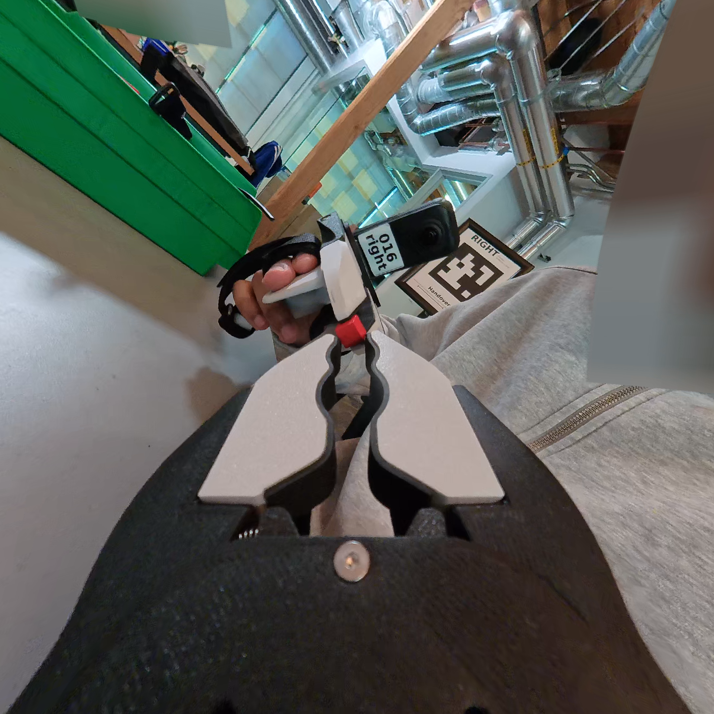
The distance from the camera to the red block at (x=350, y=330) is 13 cm.
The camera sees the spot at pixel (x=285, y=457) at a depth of 7 cm.
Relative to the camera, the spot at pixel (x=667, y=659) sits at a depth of 13 cm.
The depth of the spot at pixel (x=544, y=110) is 211 cm.
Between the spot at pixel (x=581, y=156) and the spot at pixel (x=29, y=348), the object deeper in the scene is the spot at pixel (x=581, y=156).
